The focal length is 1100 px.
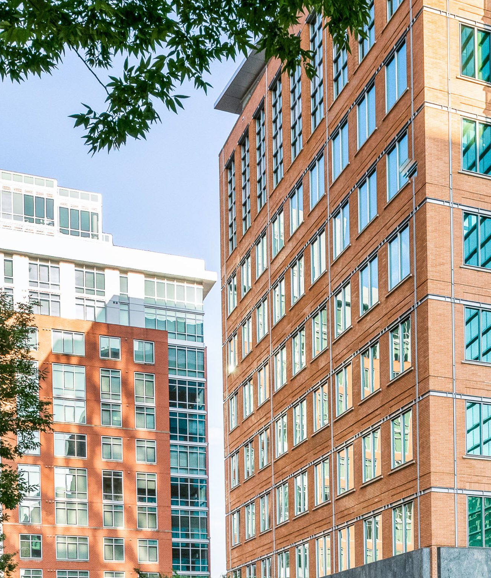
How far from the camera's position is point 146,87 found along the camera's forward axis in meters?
10.3

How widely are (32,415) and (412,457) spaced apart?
58.0ft

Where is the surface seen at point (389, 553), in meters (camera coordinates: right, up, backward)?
(5.54, -10.20, -42.00)

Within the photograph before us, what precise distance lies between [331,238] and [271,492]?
16734 mm

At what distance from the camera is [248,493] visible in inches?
2655

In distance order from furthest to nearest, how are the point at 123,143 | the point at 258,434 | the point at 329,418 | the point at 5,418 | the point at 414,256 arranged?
1. the point at 258,434
2. the point at 329,418
3. the point at 414,256
4. the point at 5,418
5. the point at 123,143

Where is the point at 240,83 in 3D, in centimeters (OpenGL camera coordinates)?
(-30, 1297, -6977)

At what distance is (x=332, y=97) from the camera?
52593mm

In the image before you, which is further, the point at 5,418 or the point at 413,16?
the point at 413,16

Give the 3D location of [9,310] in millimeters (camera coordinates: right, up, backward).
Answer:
(-5932, -557, -27774)

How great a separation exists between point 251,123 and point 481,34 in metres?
27.5

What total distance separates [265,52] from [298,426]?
47022 mm

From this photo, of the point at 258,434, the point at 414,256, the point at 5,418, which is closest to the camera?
the point at 5,418

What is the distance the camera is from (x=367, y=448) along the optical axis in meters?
45.4

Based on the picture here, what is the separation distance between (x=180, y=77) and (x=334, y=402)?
133ft

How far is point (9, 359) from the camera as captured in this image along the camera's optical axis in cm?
2669

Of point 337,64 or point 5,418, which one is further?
point 337,64

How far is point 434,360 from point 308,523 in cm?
1726

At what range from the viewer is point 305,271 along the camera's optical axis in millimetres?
56258

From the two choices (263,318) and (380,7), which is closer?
(380,7)

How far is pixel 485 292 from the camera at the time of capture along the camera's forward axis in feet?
133

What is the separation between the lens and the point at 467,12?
42282mm

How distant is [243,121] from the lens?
70.6 m
